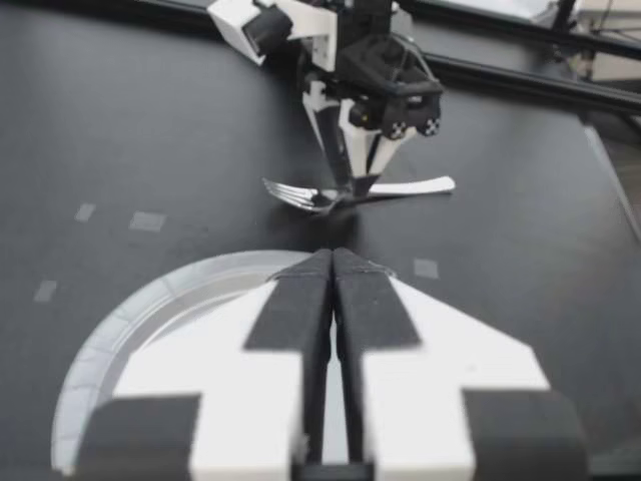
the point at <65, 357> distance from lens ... 38 cm
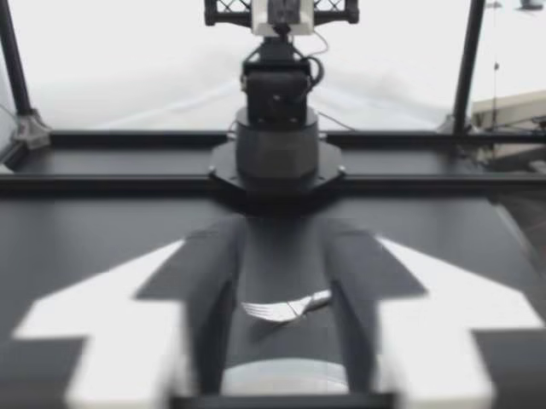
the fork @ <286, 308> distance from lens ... 57 cm
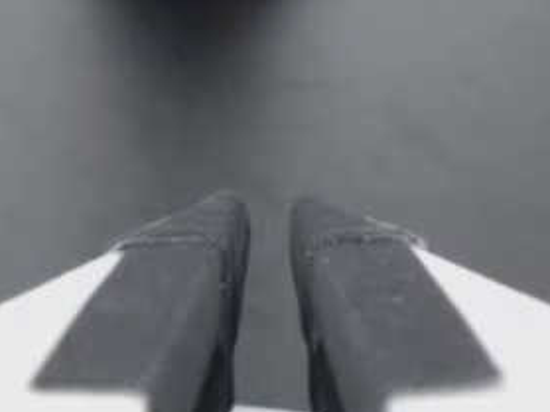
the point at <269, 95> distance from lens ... 52 cm
